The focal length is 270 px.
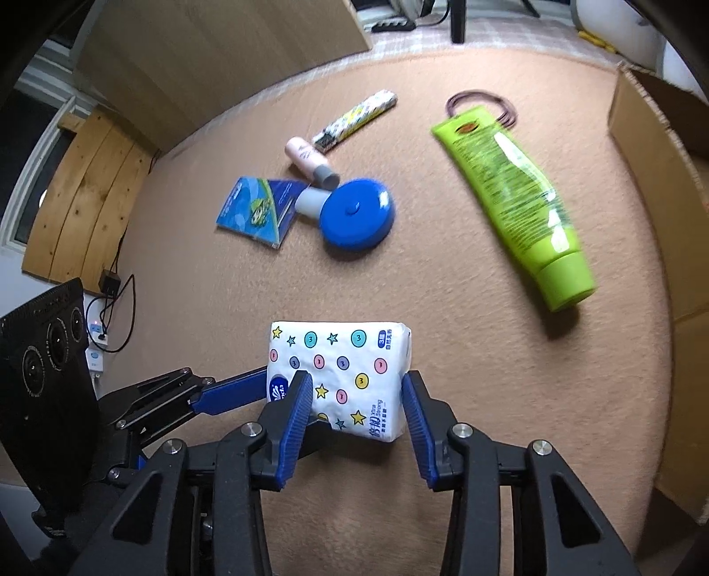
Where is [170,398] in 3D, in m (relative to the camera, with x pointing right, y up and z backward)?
(-0.105, -0.051, -0.123)

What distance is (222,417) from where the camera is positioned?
0.20m

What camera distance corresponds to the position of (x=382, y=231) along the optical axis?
16.1cm

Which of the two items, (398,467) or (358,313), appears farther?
(358,313)

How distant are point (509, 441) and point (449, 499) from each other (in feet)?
0.15

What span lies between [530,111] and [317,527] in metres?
0.34

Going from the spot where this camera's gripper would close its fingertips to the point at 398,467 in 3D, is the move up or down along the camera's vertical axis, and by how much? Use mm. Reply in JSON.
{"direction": "down", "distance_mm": 54}

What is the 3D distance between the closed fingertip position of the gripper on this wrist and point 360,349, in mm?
21

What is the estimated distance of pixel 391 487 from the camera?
13.4 centimetres

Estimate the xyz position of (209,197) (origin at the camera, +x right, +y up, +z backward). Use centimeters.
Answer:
(-17.9, 13.5, -28.2)

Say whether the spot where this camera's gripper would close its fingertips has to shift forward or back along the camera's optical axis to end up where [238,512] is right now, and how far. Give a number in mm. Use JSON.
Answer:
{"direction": "back", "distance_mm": 83}

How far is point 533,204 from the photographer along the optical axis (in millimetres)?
116

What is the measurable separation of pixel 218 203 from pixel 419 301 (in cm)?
25.4

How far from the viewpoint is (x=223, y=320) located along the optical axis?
0.22 meters

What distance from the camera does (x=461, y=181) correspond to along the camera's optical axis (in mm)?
152

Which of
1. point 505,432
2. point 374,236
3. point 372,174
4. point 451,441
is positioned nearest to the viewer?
point 451,441

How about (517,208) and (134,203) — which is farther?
(134,203)

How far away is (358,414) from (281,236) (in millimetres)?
145

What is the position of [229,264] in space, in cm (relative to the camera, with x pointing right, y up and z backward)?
(-11.6, 3.9, -23.1)

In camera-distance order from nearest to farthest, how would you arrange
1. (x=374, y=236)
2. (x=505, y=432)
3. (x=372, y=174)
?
1. (x=505, y=432)
2. (x=374, y=236)
3. (x=372, y=174)

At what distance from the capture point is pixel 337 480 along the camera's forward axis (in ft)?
0.49

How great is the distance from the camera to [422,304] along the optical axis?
0.490 feet

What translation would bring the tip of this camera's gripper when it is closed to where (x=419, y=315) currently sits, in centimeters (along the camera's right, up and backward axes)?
(3.4, 3.2, -2.0)

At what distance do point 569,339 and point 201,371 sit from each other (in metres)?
0.28

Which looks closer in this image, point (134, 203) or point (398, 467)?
point (398, 467)

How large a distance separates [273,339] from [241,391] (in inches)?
1.45

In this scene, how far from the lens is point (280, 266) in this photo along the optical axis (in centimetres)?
20.2
